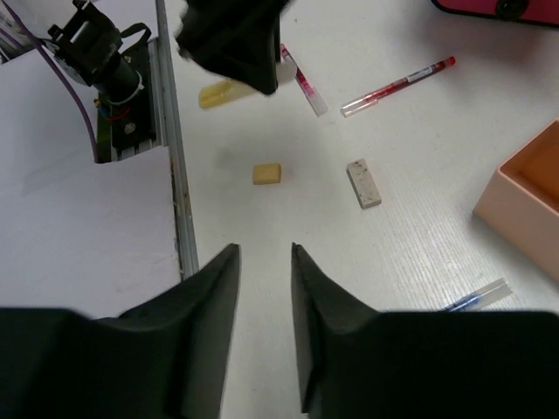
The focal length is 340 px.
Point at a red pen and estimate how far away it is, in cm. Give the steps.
Pixel: (369, 99)
Edges: (341, 112), (455, 59)
Span in the image = √((455 - 341)² + (112 - 59)²) = 126 px
True span ≈ 14.6 cm
Depth = focal length × true span / span in the image = 340 × 14.6 / 126 = 39.4 cm
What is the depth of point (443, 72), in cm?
40.3
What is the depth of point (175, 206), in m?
0.445
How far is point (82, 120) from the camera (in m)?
0.564
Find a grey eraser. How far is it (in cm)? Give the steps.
Pixel: (365, 189)
Edges: (354, 188), (373, 180)
Span in the image = √((373 - 354)² + (188 - 180)²) = 21 px
True span ≈ 2.3 cm
Depth = focal length × true span / span in the image = 340 × 2.3 / 21 = 37.2 cm
